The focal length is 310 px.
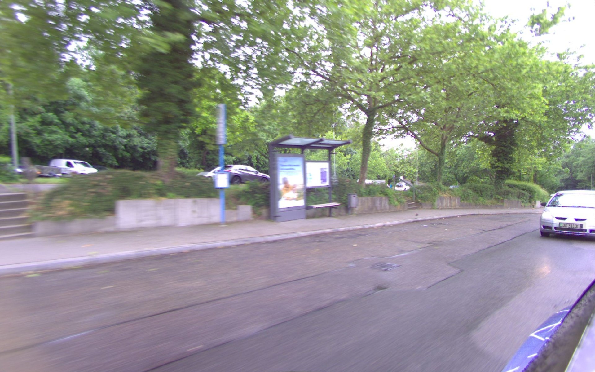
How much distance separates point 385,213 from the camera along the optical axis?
14.4 m

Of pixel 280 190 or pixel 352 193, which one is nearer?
pixel 280 190

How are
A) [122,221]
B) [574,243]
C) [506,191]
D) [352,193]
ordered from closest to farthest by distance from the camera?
[122,221] → [574,243] → [352,193] → [506,191]

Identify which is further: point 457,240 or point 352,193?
point 352,193

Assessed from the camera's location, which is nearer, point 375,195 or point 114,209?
point 114,209

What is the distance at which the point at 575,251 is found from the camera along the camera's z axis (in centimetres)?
758

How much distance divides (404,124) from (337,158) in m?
41.3

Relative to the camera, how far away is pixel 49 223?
691cm

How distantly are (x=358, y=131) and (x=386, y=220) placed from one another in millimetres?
11143

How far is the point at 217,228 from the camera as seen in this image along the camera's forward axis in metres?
8.66

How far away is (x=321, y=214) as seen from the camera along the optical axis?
12.7 metres

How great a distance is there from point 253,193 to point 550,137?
2418cm

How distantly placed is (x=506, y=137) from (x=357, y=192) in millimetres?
18605

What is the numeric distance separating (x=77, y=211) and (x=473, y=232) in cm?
1180

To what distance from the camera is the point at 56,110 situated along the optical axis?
2950cm

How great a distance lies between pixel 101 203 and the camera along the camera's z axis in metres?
7.66

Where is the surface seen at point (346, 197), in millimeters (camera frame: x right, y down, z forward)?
(2427, 666, 13951)

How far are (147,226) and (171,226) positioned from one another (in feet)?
1.97

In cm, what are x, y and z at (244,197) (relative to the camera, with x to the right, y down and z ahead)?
(-180, 54, 1125)

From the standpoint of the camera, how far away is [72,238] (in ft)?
22.3

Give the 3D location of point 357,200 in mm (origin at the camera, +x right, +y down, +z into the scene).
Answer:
(2758, 749, 13307)

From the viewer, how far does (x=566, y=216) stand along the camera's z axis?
31.5 feet

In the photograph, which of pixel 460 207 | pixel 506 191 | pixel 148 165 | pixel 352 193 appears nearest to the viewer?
pixel 352 193
